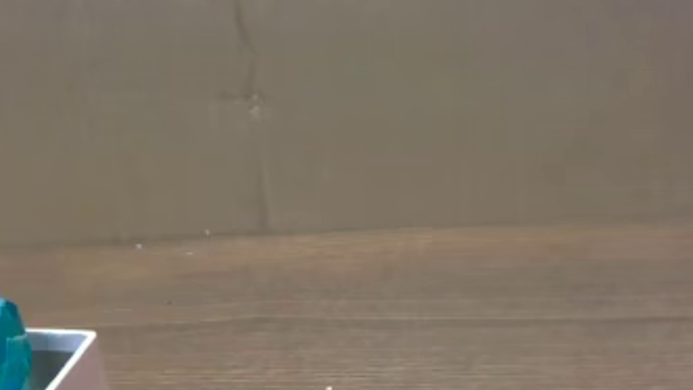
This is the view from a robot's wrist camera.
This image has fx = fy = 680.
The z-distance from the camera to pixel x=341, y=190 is 62.3cm.
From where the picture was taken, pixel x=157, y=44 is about 57.8cm away.
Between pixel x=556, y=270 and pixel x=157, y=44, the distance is 37.6cm.
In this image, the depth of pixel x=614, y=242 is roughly 58.2cm.
